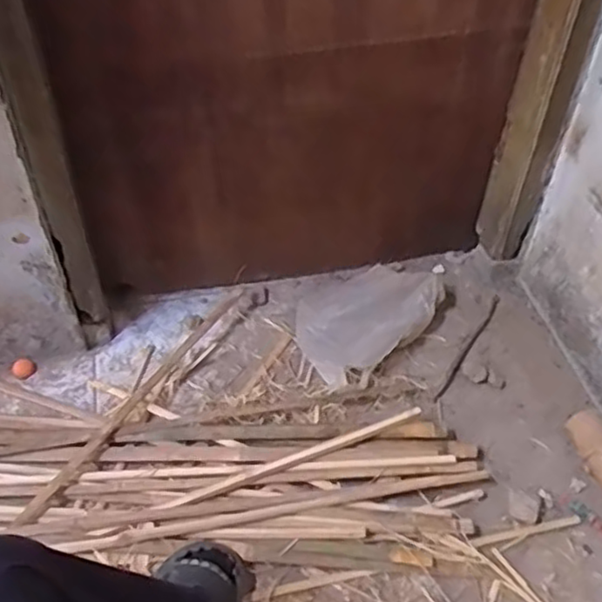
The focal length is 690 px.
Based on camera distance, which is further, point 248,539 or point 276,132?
point 276,132

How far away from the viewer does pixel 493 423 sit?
1.270 m

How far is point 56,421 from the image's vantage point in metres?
1.259

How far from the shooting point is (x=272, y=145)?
1.293 m

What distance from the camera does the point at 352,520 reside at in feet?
3.601

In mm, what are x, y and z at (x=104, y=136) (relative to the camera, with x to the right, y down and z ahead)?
(-345, -289, 1208)

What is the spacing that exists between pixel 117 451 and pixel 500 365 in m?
0.755

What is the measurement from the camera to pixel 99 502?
44.77 inches

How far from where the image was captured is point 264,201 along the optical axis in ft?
4.544

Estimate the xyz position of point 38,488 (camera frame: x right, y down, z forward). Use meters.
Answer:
(-0.446, 0.319, 1.144)

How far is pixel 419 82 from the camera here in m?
1.274

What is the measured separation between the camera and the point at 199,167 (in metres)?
1.297

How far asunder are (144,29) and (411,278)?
69.2 cm

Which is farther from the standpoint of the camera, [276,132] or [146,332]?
[146,332]

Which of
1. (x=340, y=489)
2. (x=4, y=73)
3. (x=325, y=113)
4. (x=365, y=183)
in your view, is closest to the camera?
(x=4, y=73)

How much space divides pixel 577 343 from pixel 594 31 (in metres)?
0.556

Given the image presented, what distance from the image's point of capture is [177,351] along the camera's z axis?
133.4cm

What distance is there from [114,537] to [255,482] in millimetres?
242

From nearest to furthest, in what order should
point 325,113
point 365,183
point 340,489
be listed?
point 340,489
point 325,113
point 365,183

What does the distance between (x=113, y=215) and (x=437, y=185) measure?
66.4 cm

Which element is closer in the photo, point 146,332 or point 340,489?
point 340,489

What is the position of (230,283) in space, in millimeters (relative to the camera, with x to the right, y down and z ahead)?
(-154, -38, 1493)

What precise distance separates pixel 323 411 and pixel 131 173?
56.4 centimetres
